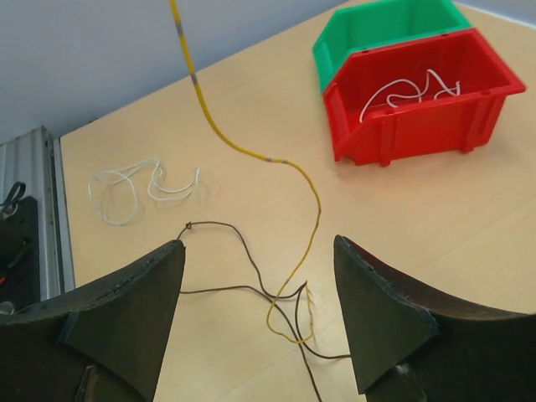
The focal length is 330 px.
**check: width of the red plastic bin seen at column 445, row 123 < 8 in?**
yes

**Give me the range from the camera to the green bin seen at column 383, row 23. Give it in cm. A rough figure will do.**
The green bin seen at column 383, row 23 sits about 47 cm away.

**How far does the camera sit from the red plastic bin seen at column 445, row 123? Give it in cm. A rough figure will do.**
Depth: 33 cm.

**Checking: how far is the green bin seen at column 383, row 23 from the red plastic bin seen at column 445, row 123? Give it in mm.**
Around 223 mm.

